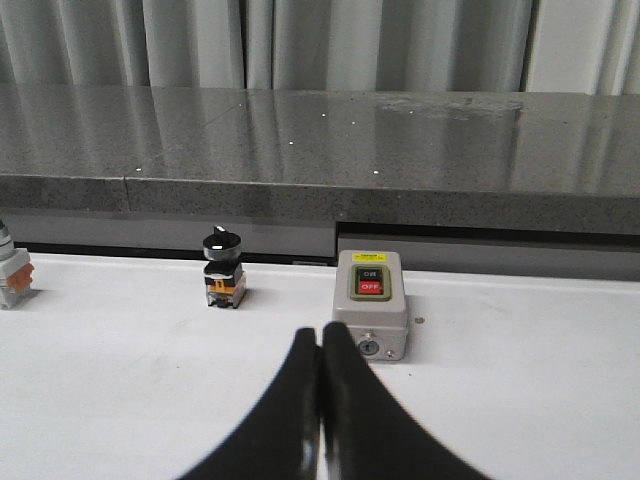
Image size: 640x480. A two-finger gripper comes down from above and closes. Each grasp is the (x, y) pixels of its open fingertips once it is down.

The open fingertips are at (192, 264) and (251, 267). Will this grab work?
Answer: Yes

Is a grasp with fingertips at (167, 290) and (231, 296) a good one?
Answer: No

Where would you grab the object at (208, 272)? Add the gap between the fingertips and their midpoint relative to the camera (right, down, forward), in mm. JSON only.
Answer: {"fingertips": [[193, 267], [253, 260]], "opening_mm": 56, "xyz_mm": [-87, 33, 460]}

